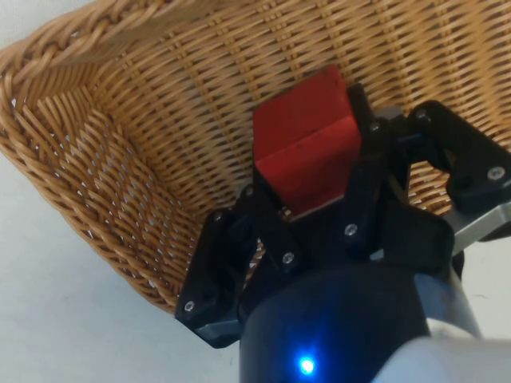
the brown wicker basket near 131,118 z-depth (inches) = 10.9
